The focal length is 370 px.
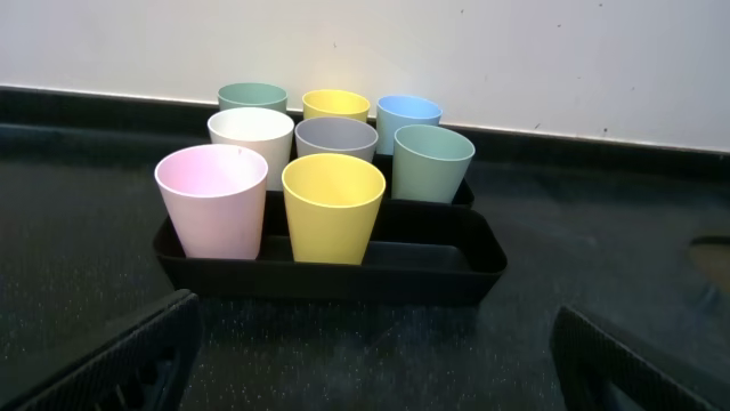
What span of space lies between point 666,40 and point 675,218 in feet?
0.756

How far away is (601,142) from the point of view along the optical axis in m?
0.537

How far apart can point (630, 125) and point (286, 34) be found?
1.642 feet

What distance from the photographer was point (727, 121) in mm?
533

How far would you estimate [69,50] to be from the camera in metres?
0.440

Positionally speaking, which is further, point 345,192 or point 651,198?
point 651,198

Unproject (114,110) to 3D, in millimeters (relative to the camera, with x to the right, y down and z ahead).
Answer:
(-305, -120, 458)

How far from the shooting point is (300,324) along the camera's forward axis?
0.271m

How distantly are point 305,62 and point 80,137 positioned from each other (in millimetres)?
294

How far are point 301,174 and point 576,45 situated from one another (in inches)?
16.17

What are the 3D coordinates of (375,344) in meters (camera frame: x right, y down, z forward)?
(0.013, 0.100, 0.266)

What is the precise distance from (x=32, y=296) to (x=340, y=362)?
0.225m

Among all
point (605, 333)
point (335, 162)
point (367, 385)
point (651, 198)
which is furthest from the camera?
point (651, 198)

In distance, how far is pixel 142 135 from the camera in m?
0.477

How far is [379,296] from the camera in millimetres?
289

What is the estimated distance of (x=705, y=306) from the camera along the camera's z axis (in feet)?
1.128

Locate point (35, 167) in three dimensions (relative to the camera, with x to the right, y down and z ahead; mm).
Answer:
(-345, -41, 391)

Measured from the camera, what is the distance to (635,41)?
0.469m

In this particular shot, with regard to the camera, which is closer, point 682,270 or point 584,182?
point 682,270

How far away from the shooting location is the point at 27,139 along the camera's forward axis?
43.3 cm

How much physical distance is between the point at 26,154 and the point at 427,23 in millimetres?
484

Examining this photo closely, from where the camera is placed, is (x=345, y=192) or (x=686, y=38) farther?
(x=686, y=38)

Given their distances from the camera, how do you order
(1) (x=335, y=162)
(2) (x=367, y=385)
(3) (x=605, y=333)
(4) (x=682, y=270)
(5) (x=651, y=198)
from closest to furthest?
(3) (x=605, y=333) < (2) (x=367, y=385) < (1) (x=335, y=162) < (4) (x=682, y=270) < (5) (x=651, y=198)
